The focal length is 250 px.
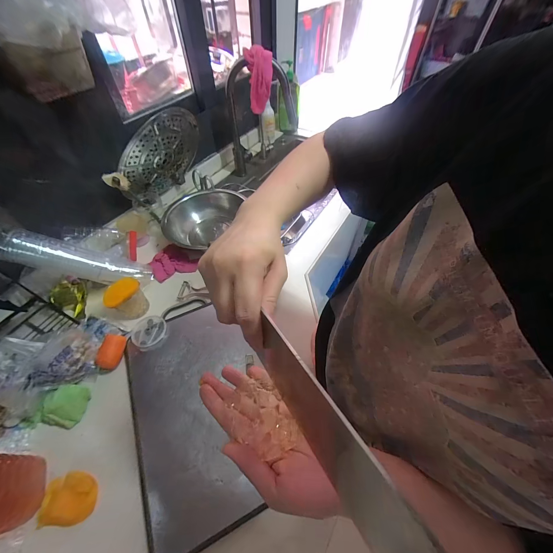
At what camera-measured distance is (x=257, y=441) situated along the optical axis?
9.28 inches

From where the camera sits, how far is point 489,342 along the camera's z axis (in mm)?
194

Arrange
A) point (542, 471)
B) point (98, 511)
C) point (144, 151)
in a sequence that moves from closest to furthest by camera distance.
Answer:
point (542, 471) < point (98, 511) < point (144, 151)

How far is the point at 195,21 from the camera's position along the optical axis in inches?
31.29

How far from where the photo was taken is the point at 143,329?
0.611m

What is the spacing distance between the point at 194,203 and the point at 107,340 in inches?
19.43

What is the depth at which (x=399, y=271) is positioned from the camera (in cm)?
25.2

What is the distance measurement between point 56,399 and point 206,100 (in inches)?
45.91

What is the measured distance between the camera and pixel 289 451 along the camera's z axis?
0.230 m

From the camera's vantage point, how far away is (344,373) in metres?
0.359

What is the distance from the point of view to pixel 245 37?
1.282 meters

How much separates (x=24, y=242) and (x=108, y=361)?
0.325m

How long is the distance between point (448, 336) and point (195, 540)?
1.632 feet

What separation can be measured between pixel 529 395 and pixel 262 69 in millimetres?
973

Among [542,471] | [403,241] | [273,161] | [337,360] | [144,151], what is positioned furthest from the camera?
[273,161]

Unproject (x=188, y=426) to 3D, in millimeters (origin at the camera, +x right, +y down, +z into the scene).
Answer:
(-178, 302, 502)

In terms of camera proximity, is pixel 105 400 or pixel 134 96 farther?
pixel 134 96

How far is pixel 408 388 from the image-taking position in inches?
9.62

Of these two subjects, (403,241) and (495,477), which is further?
(403,241)

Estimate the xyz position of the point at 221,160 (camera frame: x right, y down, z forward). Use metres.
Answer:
(-0.243, -0.512, 1.100)

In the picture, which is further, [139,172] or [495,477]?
[139,172]

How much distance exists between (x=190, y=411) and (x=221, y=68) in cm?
154.0

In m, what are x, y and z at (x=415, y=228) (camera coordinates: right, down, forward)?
(0.135, -0.046, 0.242)
